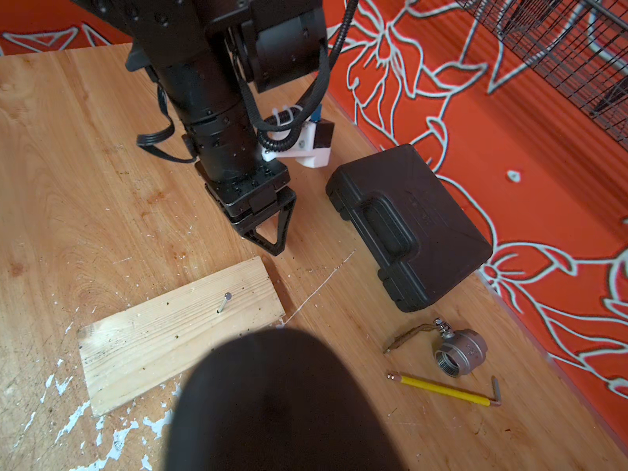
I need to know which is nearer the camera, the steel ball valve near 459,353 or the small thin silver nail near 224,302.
The small thin silver nail.

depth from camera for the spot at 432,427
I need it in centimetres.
Approx. 37.3 centimetres.

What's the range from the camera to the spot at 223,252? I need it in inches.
Approx. 14.3 inches.

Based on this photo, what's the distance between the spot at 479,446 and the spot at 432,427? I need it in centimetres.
Approx. 7.2 centimetres.

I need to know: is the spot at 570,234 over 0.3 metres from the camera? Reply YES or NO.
YES.

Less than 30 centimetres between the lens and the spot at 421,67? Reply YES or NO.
NO.

